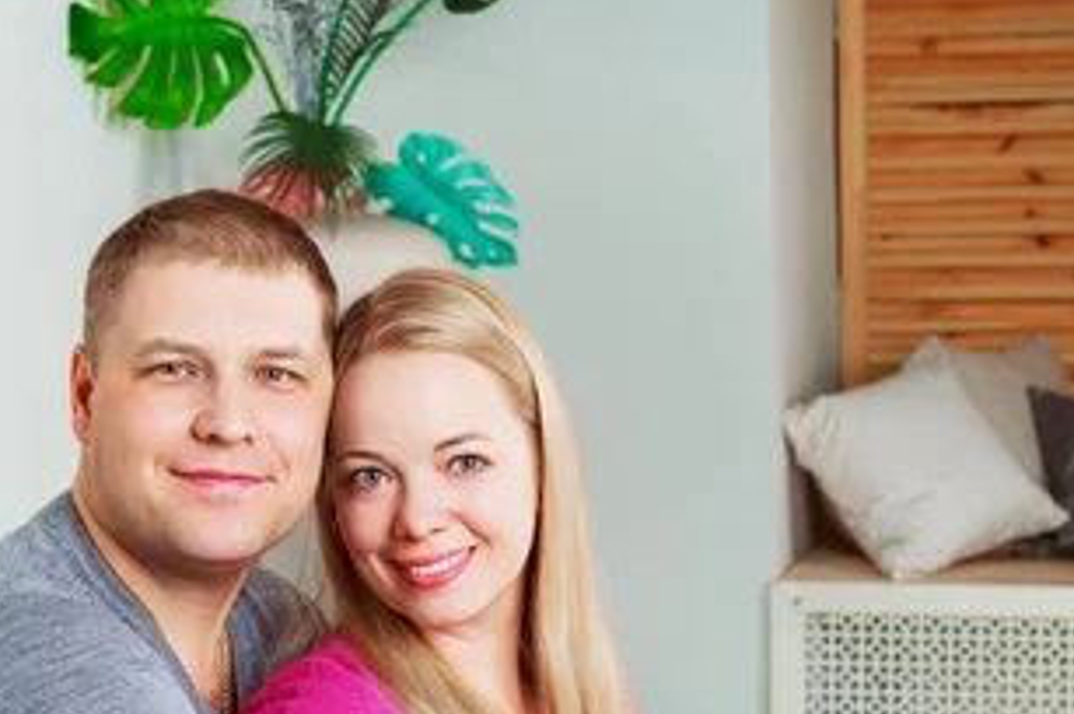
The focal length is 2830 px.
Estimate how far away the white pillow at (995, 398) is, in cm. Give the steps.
Opposite edges: (904, 362), (1044, 484)
Physical size ≈ 31.6 cm
Apparent size = √((1044 - 904)² + (484 - 362)²) = 186 px
Distance = focal length × physical size / apparent size = 2830 × 31.6 / 186 = 480.8 cm
